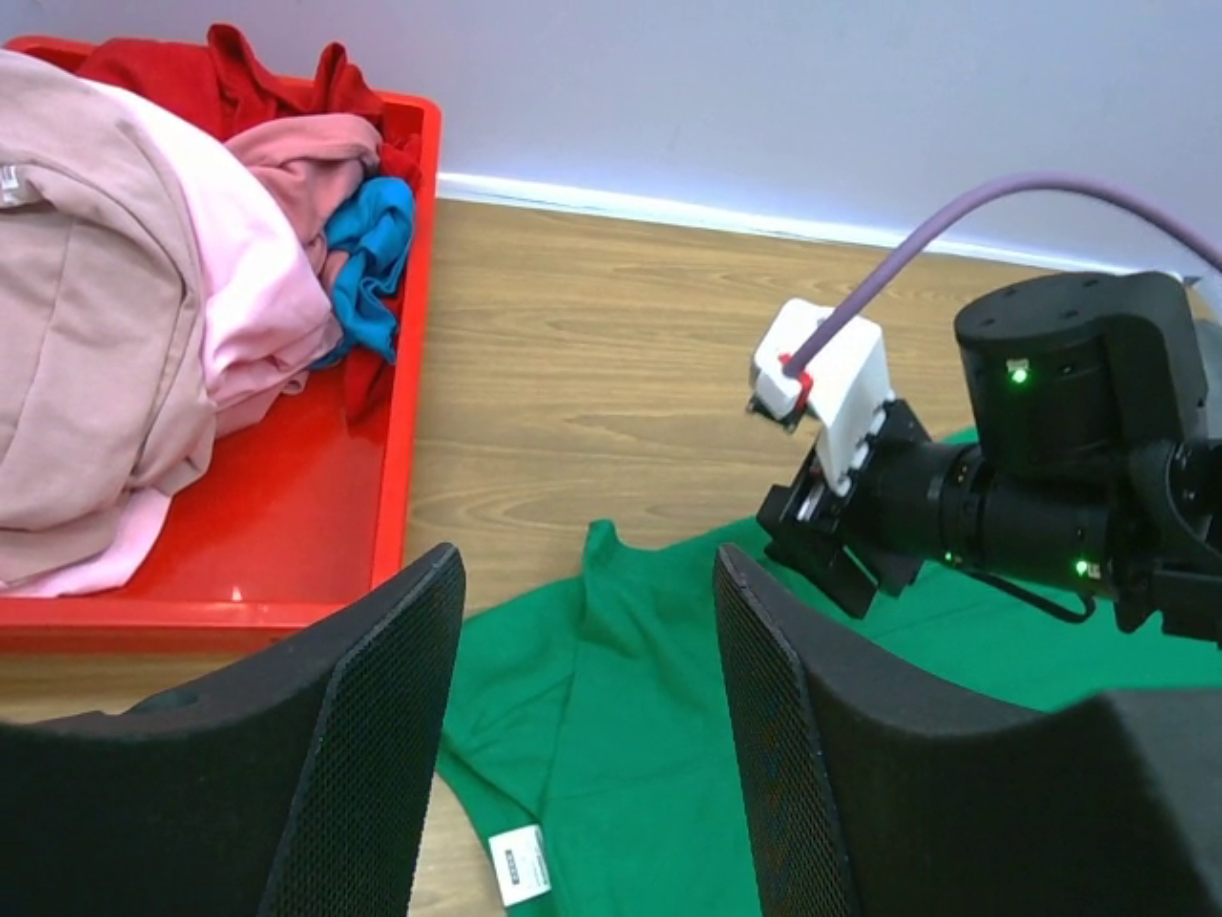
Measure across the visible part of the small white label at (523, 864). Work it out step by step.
Actual size ≈ 2.5 cm
Endpoints: (494, 871), (545, 860)
Apparent size = √((545 - 494)² + (871 - 860)²) = 52 px
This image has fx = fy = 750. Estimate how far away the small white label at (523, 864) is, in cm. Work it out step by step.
Distance from the camera = focal length · actual size / apparent size = 750 · 2.5 / 52 = 36.1 cm
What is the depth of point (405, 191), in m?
0.47
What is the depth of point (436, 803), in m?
0.38
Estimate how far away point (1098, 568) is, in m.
0.27
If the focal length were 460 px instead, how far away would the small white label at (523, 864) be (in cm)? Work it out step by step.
Distance from the camera = focal length · actual size / apparent size = 460 · 2.5 / 52 = 22.1 cm
